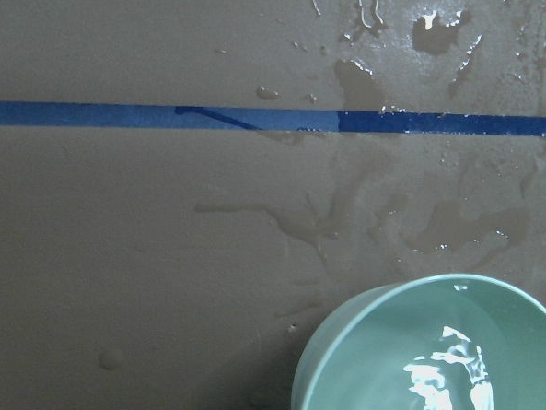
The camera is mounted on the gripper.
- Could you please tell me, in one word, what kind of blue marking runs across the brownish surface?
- Stripe
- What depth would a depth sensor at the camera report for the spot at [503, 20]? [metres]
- 0.218 m.
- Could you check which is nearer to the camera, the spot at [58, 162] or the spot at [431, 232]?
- The spot at [58, 162].
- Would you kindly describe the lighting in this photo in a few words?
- Dim, with some bright reflections
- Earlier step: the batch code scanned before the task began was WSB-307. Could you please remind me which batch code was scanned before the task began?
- The batch code scanned was WSB-307.
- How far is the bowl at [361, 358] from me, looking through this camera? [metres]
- 0.196 m.
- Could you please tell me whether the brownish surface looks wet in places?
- Yes, there are wet patches and droplets on the surface.
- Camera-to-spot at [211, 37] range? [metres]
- 0.187 m.
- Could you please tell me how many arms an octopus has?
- An octopus has eight arms.
